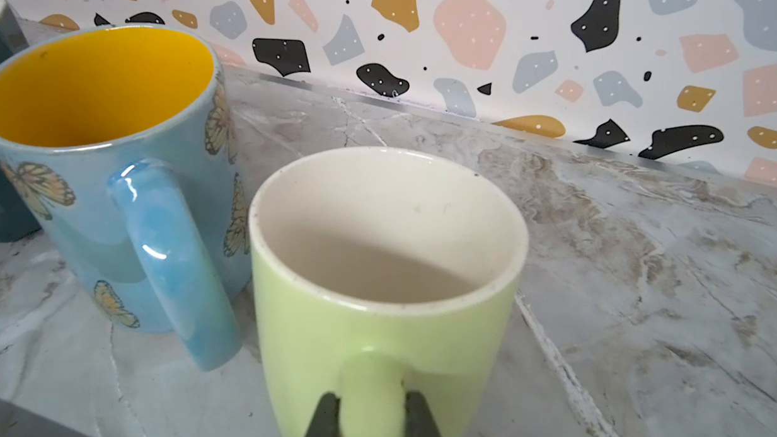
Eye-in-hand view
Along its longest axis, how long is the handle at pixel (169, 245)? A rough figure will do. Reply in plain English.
Probably 0.07 m.
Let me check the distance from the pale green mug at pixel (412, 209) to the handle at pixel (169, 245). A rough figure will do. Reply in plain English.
~0.08 m
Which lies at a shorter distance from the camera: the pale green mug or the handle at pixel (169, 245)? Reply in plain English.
The handle is in front.
